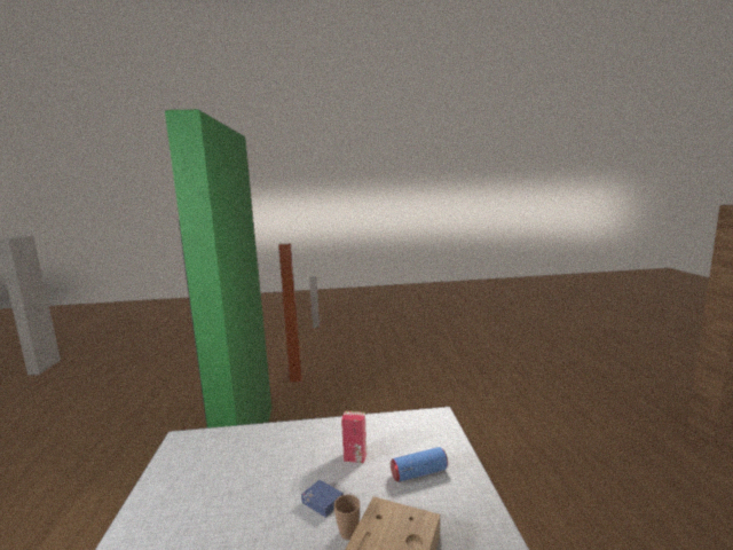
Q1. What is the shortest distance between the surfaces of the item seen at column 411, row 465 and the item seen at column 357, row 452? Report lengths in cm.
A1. 7.6 cm

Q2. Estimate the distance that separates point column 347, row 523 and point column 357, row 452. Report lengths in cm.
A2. 24.3 cm

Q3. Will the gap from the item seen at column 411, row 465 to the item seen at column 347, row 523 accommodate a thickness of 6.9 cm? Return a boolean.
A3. True

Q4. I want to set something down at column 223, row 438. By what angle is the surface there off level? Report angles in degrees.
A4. 0°

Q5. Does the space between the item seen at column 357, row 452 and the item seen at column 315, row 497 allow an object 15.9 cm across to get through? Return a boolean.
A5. False

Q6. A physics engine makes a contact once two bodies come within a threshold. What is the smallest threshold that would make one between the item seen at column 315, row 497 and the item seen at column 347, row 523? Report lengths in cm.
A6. 4.2 cm

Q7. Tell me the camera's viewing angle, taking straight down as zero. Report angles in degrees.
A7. 77°

